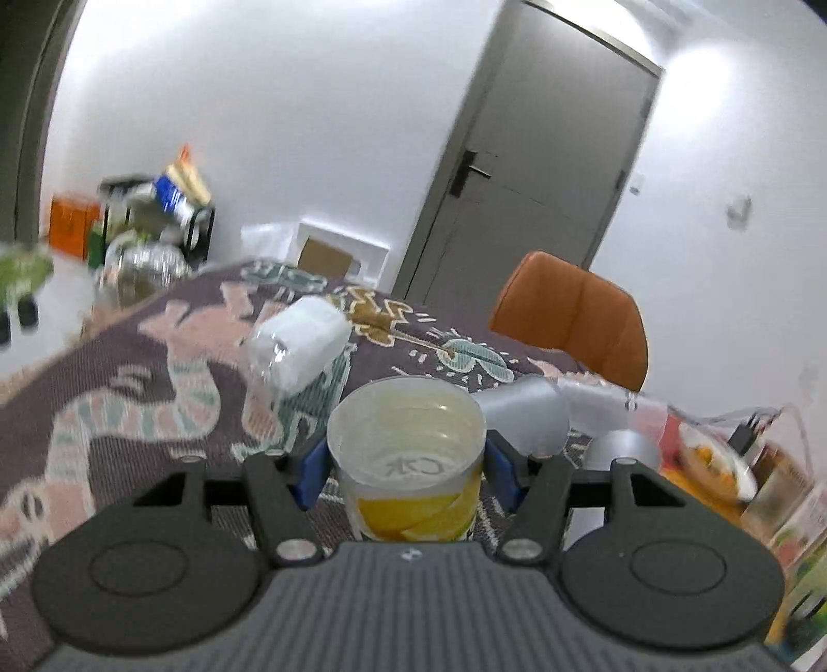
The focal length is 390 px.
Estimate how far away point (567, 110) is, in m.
1.457
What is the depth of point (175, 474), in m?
0.079
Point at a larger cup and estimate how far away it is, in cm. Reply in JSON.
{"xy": [426, 488], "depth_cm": 11.6}
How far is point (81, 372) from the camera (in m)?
0.237
